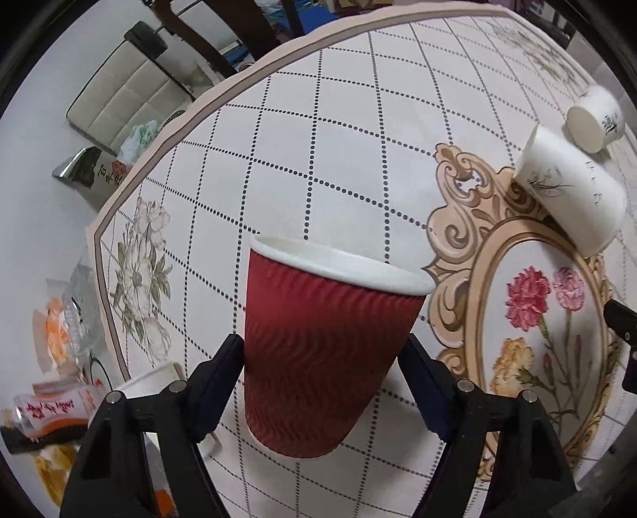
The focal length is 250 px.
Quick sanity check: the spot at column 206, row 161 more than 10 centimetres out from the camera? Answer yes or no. Yes.
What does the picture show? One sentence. A gripper's two fingers are positioned around a paper cup on a table with a floral-patterned covering.
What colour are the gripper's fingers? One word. Black
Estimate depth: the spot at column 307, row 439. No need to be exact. Approximately 10 centimetres.
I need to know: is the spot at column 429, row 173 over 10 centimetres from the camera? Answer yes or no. Yes.
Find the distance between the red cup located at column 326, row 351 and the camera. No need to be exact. Approximately 9 centimetres.
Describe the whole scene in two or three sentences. A black gripper reaches toward a ridged paper cup on a table with a white, floral-patterned covering and a beige border. Two white cups lie on their sides at the right, near an ornate printed frame with flowers. Beyond the table's left edge are a pale floor, a light tufted cushioned seat and some assorted packages.
